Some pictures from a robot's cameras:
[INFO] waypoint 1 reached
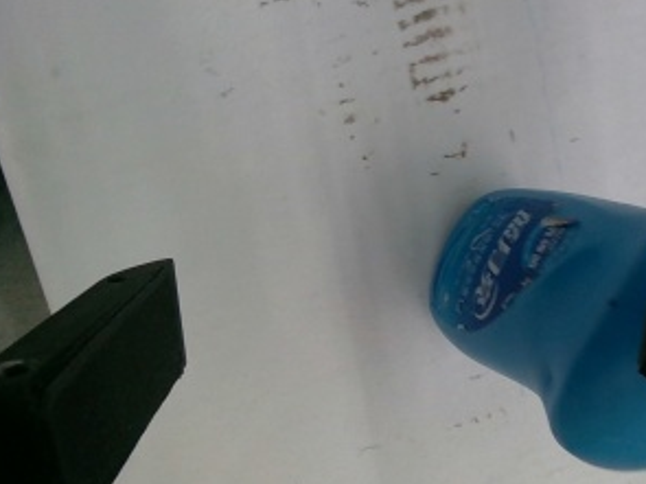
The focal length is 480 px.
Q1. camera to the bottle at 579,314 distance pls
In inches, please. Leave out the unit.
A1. 5.3

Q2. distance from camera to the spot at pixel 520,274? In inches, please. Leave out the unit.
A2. 7.0

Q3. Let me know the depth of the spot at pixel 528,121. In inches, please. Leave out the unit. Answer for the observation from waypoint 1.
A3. 10.6

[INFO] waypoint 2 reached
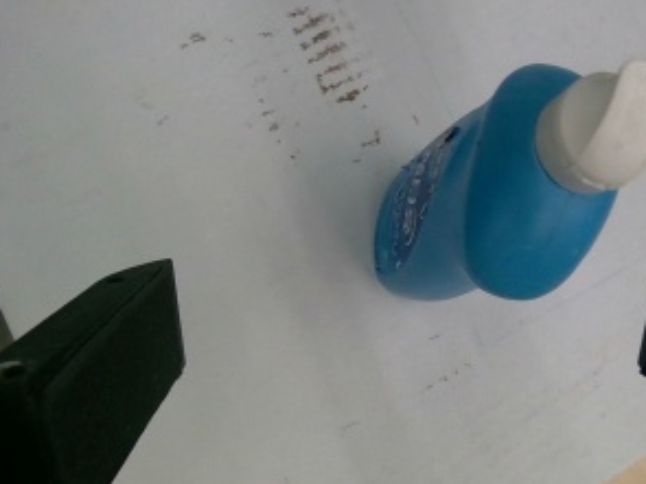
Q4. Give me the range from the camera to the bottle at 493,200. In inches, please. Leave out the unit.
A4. 5.9

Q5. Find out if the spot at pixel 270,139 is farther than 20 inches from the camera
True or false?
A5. False

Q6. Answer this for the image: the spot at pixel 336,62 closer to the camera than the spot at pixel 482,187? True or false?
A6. False

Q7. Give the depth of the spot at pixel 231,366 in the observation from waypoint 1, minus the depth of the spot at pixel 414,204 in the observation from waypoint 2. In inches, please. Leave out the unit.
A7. 1.9

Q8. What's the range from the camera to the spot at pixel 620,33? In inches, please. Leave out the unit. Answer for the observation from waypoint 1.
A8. 10.5

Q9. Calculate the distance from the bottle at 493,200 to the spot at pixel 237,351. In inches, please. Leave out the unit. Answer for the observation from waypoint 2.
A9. 7.7

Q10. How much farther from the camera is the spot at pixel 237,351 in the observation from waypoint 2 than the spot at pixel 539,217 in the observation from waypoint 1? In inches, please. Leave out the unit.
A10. 4.2

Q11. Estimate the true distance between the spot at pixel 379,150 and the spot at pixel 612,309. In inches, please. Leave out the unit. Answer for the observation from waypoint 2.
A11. 7.9

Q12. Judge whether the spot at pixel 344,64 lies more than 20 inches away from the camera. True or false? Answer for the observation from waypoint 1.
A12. False

